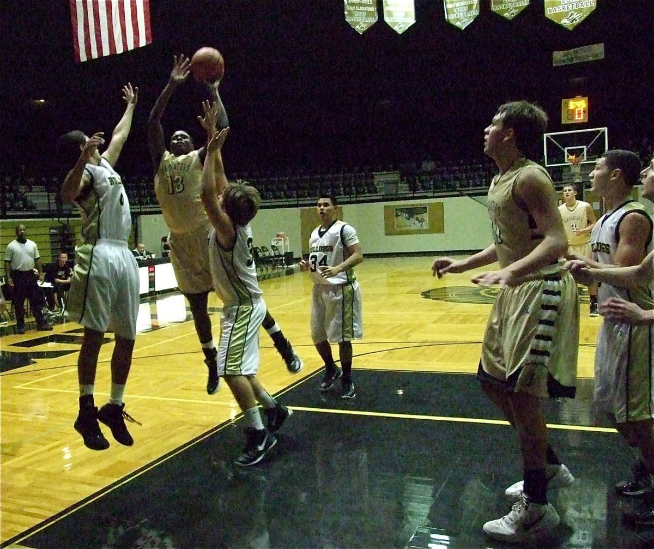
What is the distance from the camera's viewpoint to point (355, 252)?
187 inches

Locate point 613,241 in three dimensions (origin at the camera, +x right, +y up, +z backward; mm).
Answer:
(1269, 147, -2643)

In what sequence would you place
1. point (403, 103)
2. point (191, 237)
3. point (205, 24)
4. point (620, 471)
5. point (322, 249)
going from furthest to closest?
point (403, 103)
point (205, 24)
point (322, 249)
point (191, 237)
point (620, 471)

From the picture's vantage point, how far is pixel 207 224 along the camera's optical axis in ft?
12.5

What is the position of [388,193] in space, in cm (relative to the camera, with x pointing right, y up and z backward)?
(237, 310, -2280)

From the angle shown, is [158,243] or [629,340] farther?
[158,243]

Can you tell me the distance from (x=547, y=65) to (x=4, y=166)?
16438 millimetres

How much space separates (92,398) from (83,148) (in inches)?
50.4

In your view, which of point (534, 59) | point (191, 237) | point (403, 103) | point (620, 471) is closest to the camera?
point (620, 471)

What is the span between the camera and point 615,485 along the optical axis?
2.89 metres

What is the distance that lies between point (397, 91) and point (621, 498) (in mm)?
19531

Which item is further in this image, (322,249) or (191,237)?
(322,249)

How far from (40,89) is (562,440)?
15158 mm

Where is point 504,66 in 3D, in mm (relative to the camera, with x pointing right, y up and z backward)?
(5656, 6600, -18953)

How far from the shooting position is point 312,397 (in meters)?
4.78

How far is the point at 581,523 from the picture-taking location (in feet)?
8.45

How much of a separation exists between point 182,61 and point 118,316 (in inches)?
59.6

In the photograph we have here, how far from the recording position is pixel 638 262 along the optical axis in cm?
250

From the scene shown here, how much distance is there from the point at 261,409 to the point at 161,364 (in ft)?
7.31

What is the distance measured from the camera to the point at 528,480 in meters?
2.48

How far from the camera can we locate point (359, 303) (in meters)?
4.86

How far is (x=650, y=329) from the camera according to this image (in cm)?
256

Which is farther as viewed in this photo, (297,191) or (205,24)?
(297,191)
